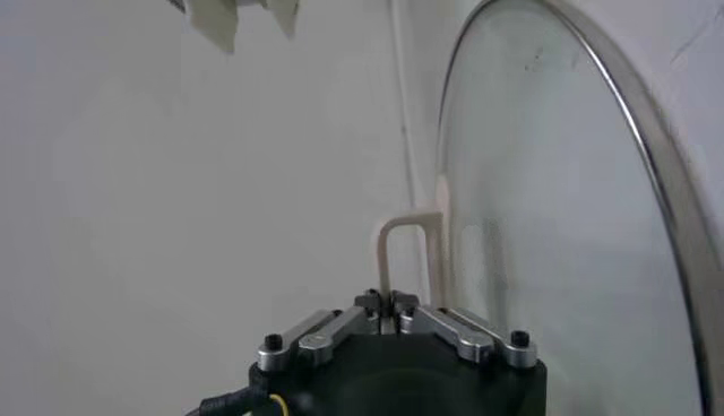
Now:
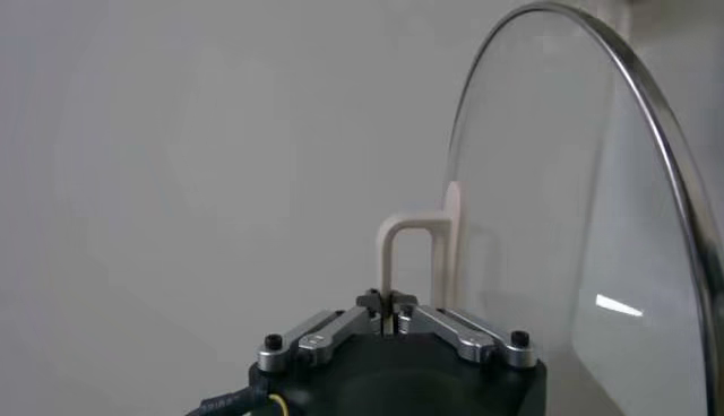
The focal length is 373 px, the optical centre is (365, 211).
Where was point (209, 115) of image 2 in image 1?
[53, 173]
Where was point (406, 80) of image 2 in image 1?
[225, 111]
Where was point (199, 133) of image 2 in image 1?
[46, 191]
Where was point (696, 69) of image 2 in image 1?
[412, 54]
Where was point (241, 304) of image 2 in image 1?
[112, 348]
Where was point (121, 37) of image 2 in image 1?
out of view
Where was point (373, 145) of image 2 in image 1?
[208, 172]
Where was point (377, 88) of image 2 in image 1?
[201, 122]
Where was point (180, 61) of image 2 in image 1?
[18, 129]
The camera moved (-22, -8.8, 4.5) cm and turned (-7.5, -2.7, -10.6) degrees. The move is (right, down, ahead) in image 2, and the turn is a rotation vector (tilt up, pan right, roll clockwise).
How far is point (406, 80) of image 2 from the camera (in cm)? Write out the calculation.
Match in image 1: (225, 111)
Lens distortion: small
Corrected for the turn = (225, 111) rotated by (7.5, 2.7, 10.6) degrees = (264, 35)
Parallax in x = 264 - 406 = -142 px
Pixels from centre = 264 - 365 = -101 px
Depth = (focal length * move right - pixels from centre * move ahead) / parallax = (373 * (-22) - (-101) * 4.5) / (-142) = (-8206 - (-454.5)) / (-142) = -7751.5 / (-142) = 54.6 cm
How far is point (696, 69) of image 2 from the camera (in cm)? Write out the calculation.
Match in image 1: (412, 54)
Lens distortion: small
Corrected for the turn = (412, 54) rotated by (7.5, 2.7, 10.6) degrees = (469, 6)
Parallax in x = 469 - 696 = -227 px
Pixels from centre = 469 - 365 = 104 px
Depth = (focal length * move right - pixels from centre * move ahead) / parallax = (373 * (-22) - 104 * 4.5) / (-227) = (-8206 - 468) / (-227) = -8674 / (-227) = 38.2 cm
